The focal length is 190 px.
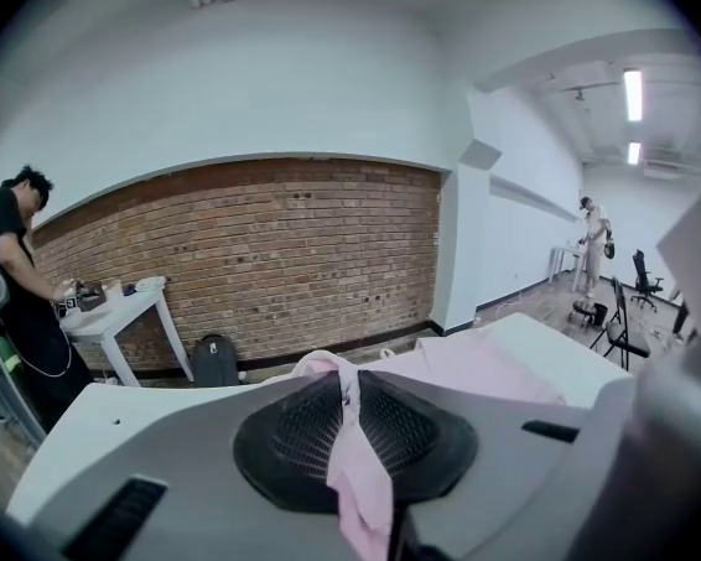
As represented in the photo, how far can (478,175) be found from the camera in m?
1.243

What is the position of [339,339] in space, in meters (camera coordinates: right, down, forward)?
(-0.084, 0.480, 1.462)

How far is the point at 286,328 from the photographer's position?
1.279 metres

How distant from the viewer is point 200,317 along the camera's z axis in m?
1.042

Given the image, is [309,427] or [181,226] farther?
[181,226]

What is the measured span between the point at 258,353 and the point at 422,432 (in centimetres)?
148.1

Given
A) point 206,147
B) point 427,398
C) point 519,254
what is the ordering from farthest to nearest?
1. point 519,254
2. point 206,147
3. point 427,398

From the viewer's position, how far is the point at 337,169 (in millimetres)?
1096

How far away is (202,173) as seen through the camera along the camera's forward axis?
2.733ft

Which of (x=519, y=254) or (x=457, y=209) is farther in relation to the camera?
(x=519, y=254)

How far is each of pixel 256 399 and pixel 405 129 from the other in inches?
58.56

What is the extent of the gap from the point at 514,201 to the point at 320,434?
9.316 feet

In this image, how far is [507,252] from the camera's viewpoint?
6.393 feet

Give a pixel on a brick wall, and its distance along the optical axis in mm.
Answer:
(261, 256), 1093 mm

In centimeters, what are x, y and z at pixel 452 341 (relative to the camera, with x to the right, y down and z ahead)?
(22.1, 13.1, 36.5)

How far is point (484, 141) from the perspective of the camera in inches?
39.06

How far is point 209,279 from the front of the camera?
1.012 meters

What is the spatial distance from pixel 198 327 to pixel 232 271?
0.483 metres
